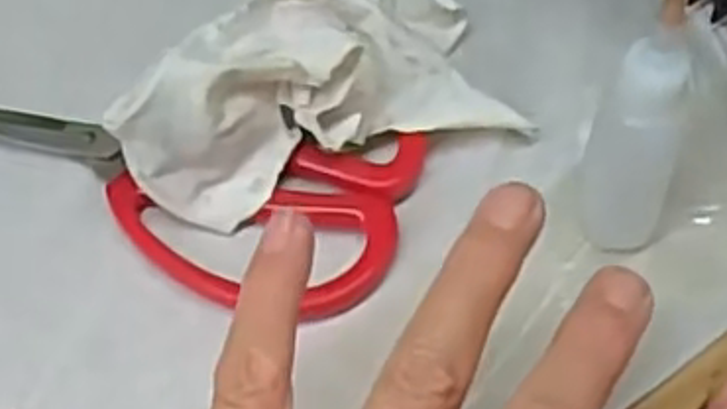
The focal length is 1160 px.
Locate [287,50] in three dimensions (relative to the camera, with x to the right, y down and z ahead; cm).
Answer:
(-2.2, -4.4, 33.1)

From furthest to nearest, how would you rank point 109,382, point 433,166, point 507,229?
point 433,166 → point 109,382 → point 507,229

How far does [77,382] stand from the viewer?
1.038ft

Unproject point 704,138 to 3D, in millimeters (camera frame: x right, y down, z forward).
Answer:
(104, -20, 355)

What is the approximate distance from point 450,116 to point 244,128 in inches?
2.45

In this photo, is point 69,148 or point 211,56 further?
point 69,148

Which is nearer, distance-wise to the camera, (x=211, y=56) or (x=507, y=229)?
(x=507, y=229)

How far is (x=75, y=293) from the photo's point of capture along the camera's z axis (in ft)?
1.093

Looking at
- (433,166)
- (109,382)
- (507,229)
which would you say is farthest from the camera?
(433,166)

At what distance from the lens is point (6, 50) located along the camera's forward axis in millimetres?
385

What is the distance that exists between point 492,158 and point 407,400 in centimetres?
13.5

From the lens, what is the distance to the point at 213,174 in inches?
13.00

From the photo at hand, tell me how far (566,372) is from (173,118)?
0.129m

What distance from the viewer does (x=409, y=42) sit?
34.9cm

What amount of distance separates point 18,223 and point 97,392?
0.064 meters

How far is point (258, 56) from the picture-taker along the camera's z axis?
328mm

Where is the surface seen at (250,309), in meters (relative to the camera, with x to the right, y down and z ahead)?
(-0.024, 0.022, 0.241)

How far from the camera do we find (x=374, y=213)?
0.326 meters

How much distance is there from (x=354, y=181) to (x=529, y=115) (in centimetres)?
5.9

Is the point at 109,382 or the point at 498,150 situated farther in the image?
the point at 498,150

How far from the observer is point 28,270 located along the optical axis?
0.339 metres

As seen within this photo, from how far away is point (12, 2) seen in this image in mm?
397

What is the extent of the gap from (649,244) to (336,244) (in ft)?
0.292
